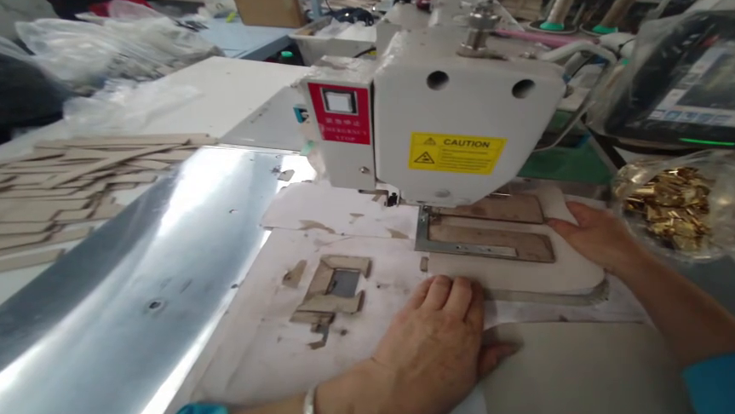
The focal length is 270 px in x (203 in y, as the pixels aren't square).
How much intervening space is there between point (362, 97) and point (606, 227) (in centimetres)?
29.8

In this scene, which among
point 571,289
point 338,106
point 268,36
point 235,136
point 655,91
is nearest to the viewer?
point 338,106

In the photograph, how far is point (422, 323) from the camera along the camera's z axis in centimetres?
22.6

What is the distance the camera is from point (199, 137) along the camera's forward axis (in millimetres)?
556

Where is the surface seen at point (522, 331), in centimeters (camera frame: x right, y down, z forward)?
(15.1, 16.1, 25.4)

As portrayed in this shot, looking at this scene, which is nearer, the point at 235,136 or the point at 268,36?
the point at 235,136

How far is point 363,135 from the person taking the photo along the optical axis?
189mm

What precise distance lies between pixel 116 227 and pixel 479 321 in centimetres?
49.0

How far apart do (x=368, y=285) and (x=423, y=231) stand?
3.90 inches

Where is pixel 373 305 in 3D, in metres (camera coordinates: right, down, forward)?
(0.008, 0.133, 0.286)

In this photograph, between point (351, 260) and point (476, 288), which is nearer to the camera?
point (476, 288)

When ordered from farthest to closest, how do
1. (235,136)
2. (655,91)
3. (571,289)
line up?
(235,136), (571,289), (655,91)

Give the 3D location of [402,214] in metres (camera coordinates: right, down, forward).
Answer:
(0.049, 0.013, 0.372)

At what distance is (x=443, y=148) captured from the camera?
0.179 meters

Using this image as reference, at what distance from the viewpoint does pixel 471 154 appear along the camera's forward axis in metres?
0.179

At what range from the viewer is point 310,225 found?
36.2 cm

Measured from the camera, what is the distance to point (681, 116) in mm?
225

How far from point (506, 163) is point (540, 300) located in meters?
0.218

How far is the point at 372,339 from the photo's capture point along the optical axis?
10.43 inches

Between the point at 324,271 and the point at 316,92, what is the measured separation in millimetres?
241

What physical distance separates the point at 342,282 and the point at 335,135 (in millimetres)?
209

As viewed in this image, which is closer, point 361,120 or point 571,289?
point 361,120

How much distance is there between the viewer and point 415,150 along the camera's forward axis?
0.611 ft
